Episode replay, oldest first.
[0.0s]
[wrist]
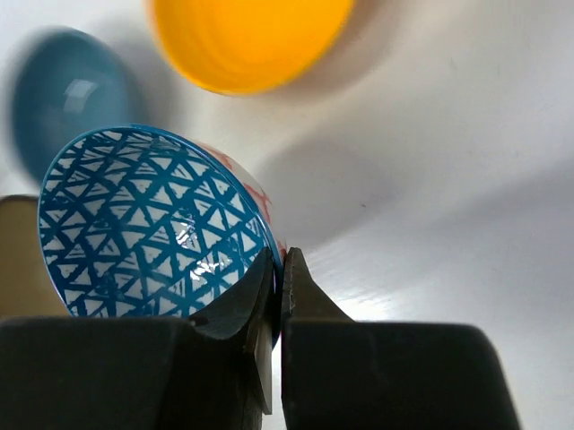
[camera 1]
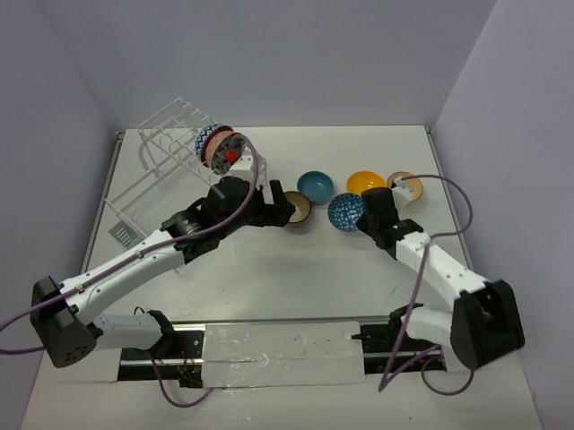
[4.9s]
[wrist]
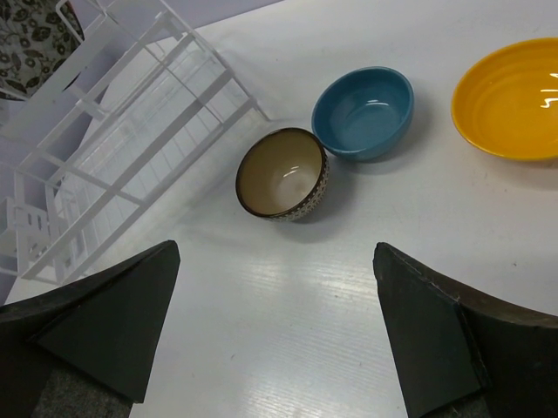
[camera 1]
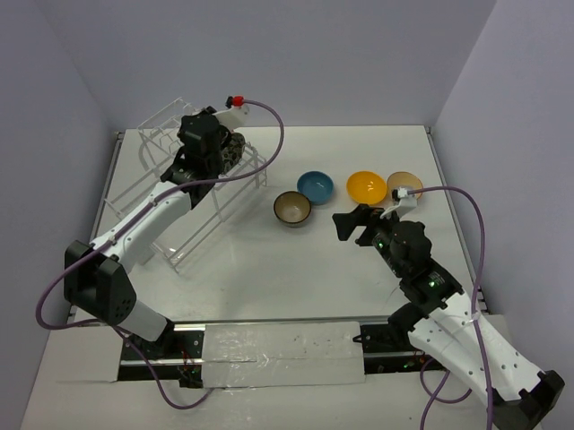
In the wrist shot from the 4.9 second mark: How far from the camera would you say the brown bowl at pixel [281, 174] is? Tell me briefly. Roughly 43.4 centimetres.
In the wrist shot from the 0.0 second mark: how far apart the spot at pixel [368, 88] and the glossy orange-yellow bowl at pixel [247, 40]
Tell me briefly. About 7.8 centimetres apart.
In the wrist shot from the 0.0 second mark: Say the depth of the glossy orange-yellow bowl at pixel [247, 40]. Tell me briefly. Maybe 21.1 centimetres.
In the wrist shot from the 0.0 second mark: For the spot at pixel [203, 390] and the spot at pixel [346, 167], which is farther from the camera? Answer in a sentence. The spot at pixel [346, 167], it's more distant.
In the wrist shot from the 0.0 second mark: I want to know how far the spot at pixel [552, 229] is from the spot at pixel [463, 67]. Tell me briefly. 10.1 centimetres or so.
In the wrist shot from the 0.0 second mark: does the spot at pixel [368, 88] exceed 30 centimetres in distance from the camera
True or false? False.
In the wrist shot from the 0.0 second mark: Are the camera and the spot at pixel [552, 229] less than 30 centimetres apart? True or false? True.
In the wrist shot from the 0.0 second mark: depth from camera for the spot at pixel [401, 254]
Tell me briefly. Looks like 21.4 centimetres.
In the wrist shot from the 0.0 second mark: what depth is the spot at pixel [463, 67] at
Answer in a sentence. That's 19.3 centimetres.
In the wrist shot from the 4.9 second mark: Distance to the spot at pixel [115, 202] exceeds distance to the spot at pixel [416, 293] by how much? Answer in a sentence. The spot at pixel [115, 202] is farther by 50.9 centimetres.
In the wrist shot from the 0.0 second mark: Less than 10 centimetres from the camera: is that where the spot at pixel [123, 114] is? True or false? False.
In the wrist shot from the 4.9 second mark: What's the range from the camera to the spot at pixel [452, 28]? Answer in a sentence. It's about 42.4 centimetres away.
